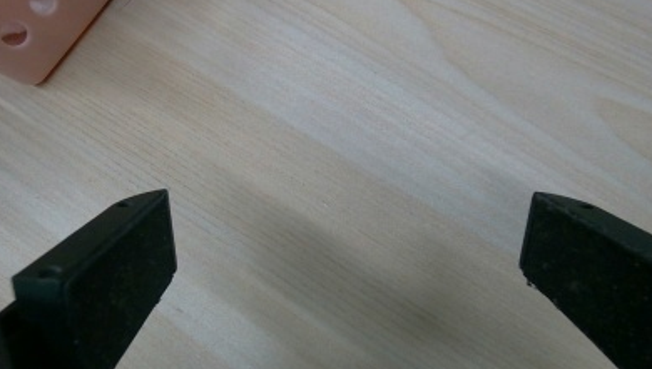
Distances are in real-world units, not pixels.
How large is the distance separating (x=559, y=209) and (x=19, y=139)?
0.184 m

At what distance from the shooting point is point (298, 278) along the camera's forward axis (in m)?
0.125

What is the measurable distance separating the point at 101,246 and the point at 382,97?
0.104 metres

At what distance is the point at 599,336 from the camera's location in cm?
7.2

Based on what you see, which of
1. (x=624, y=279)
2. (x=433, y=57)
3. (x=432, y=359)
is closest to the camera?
(x=624, y=279)

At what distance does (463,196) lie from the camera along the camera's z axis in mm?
128

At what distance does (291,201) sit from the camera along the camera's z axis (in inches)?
5.11

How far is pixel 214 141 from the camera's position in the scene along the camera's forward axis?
0.445 ft

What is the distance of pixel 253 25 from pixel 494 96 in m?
0.097

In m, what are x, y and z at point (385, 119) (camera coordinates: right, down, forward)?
(0.022, -0.024, 0.134)

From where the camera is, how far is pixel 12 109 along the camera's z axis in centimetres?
14.2

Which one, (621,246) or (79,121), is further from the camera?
(79,121)

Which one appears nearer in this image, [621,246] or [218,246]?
[621,246]

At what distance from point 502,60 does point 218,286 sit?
0.435 feet

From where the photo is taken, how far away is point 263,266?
126mm

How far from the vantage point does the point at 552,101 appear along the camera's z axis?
13.3cm

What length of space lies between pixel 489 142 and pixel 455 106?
0.018 m

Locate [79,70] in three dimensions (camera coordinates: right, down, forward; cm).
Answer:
(-10.1, -4.7, 14.4)

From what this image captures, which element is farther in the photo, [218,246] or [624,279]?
[218,246]

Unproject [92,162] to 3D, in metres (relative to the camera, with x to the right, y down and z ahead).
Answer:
(-0.090, -0.008, 0.136)

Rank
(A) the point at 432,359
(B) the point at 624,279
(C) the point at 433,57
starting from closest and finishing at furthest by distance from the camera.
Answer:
1. (B) the point at 624,279
2. (A) the point at 432,359
3. (C) the point at 433,57

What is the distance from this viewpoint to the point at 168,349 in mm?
122

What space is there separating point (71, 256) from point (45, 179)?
0.101 metres
